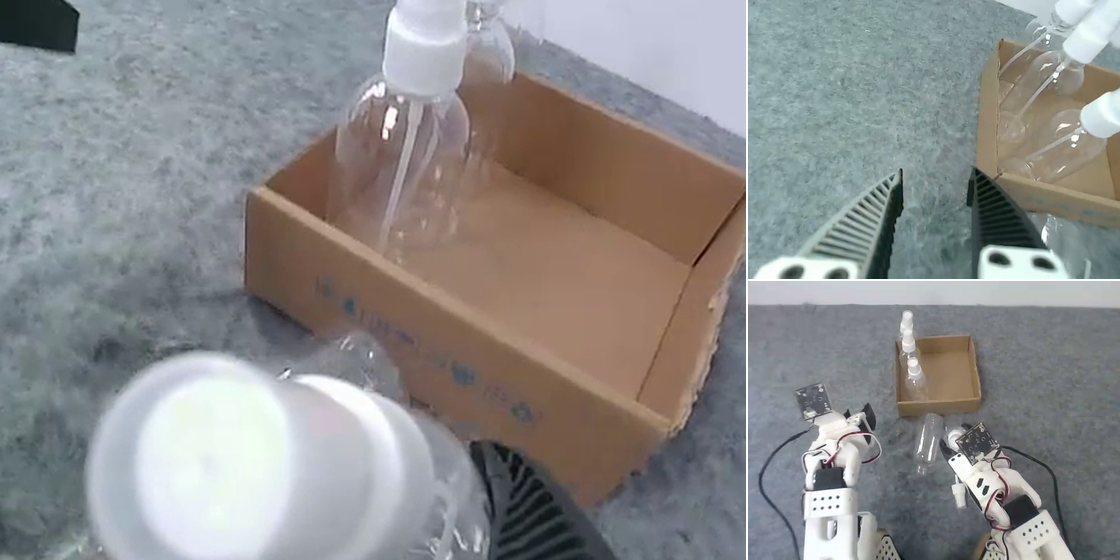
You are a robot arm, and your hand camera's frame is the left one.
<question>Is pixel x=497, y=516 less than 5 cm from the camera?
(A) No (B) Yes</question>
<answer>(A) No</answer>
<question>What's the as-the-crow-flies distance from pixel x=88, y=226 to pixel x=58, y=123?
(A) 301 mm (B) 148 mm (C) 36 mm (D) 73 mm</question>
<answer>(D) 73 mm</answer>
